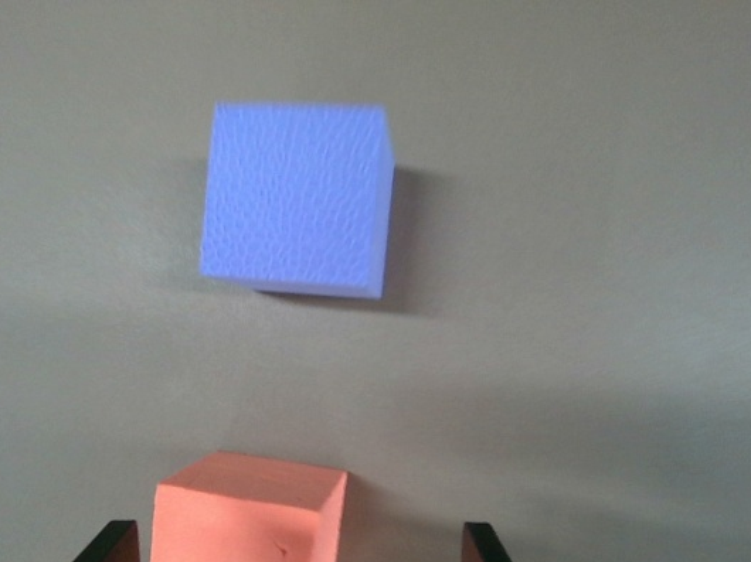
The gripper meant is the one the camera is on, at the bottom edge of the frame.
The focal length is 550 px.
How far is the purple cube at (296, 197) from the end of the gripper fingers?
Around 4.6 inches
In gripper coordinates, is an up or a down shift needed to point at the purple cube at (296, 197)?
Up
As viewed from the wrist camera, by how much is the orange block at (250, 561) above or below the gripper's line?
0.6 inches down
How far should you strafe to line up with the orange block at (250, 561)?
0.7 inches to the left
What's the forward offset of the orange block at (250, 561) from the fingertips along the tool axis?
Around 1.0 inches
